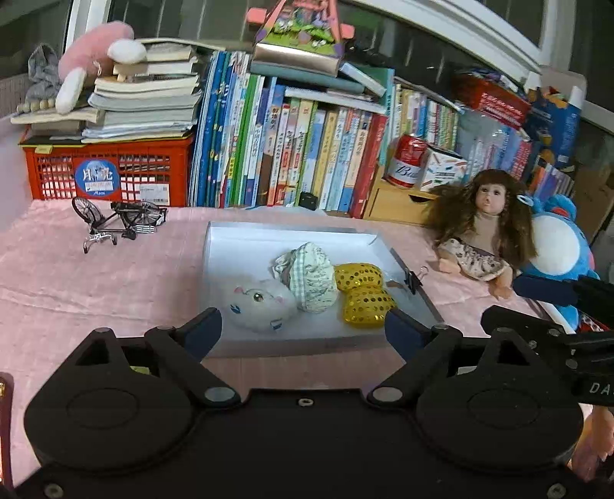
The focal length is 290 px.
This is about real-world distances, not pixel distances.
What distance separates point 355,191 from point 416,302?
0.303 metres

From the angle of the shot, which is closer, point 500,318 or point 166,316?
point 500,318

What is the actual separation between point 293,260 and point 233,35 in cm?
63.4

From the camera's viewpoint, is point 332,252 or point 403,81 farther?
point 403,81

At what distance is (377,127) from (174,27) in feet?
1.988

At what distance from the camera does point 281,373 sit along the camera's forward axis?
27.5cm

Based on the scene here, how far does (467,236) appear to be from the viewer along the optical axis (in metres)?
0.522

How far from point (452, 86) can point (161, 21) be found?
2.728ft

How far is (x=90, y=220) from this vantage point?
36.6 centimetres

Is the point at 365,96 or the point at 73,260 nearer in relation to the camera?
the point at 73,260

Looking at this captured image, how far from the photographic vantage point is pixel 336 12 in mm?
443

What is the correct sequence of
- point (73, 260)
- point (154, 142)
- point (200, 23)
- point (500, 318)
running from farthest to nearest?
1. point (200, 23)
2. point (154, 142)
3. point (73, 260)
4. point (500, 318)

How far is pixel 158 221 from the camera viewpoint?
437 millimetres

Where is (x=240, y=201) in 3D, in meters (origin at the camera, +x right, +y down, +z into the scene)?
(-0.131, -0.082, 0.570)

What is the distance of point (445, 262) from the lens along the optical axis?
0.480 m

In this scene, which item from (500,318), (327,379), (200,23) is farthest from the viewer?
(200,23)

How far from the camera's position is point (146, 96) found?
36.9cm

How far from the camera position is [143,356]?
0.079m

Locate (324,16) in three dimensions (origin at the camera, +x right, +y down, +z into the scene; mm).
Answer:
(38, -457, 450)

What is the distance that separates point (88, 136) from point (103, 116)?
0.144 ft

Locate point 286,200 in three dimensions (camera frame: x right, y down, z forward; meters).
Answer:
(-0.039, -0.088, 0.603)

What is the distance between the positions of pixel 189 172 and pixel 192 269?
0.210m

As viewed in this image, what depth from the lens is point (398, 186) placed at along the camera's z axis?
588 mm
